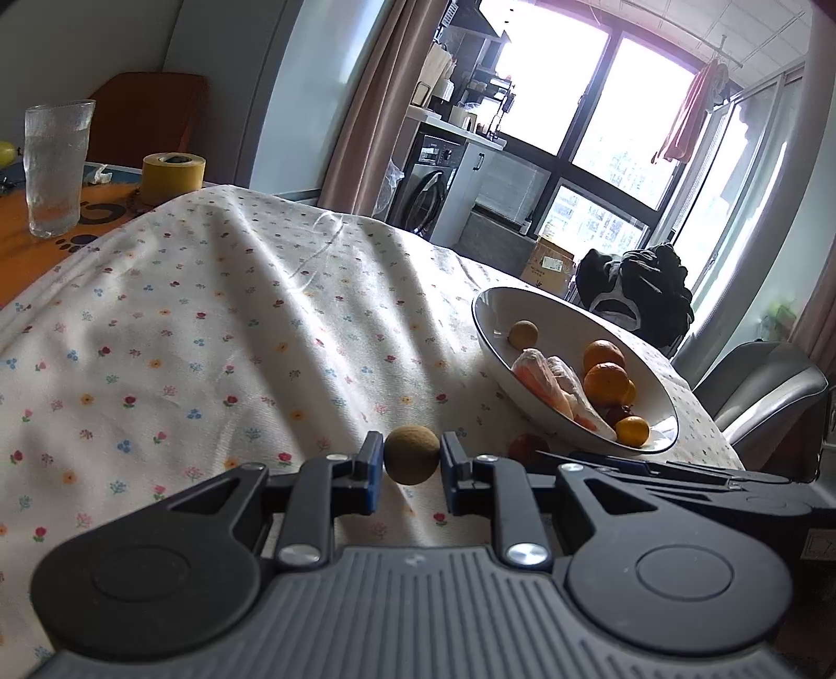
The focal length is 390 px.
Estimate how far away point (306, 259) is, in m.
0.355
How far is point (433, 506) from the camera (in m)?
0.184
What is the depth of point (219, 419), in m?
0.177
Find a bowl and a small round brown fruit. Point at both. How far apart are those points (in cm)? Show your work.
Bowl: at (501, 313), depth ≈ 34.1 cm
Small round brown fruit: at (412, 454), depth ≈ 13.8 cm
Offset in the image plane ≈ 10.6 cm
Depth offset = 34.1 − 13.8 = 20.3 cm
Distance = √(offset in the image plane² + depth offset²) = √(10.6² + 20.3²) = 22.9 cm
